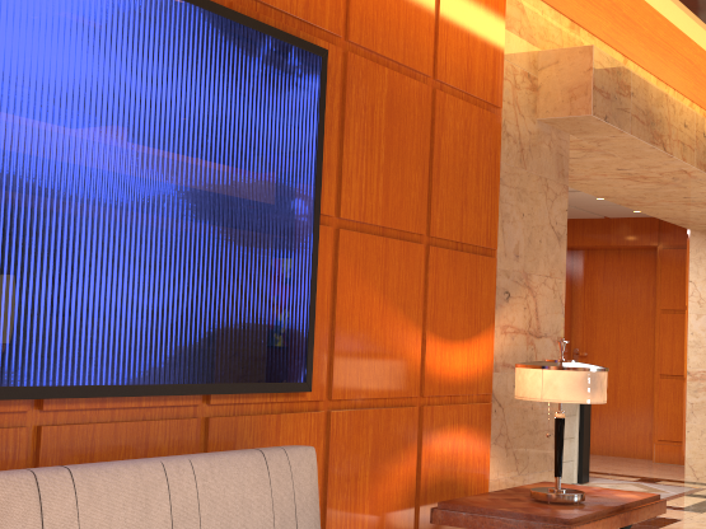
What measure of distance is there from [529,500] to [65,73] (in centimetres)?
317

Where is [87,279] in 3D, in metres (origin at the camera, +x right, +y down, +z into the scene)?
(-0.86, 0.05, 3.69)

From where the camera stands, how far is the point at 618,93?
22.9 ft

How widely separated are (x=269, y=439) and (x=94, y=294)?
3.80 feet

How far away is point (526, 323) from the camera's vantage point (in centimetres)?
668

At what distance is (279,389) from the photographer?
14.8ft

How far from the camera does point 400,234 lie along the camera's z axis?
17.9 feet

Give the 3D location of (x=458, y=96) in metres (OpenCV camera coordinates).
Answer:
(0.56, -0.89, 5.93)

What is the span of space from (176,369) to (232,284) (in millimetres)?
426

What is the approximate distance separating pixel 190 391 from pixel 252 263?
58 cm

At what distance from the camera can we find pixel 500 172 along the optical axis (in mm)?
6400

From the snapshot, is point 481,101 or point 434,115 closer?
point 434,115

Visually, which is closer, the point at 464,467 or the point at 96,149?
the point at 96,149

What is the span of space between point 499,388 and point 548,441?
79cm

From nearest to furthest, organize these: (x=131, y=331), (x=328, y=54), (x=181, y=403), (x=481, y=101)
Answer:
1. (x=131, y=331)
2. (x=181, y=403)
3. (x=328, y=54)
4. (x=481, y=101)

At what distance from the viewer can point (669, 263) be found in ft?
45.4

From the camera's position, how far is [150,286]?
393 cm

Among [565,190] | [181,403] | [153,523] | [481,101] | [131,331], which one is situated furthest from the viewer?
[565,190]

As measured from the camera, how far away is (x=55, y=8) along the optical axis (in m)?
3.57

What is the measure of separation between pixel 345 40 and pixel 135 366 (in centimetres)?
193

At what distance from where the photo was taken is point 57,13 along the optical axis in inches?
141

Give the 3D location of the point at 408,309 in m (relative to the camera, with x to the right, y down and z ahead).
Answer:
(0.27, 0.22, 5.47)

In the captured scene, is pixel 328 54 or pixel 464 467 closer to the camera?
pixel 328 54
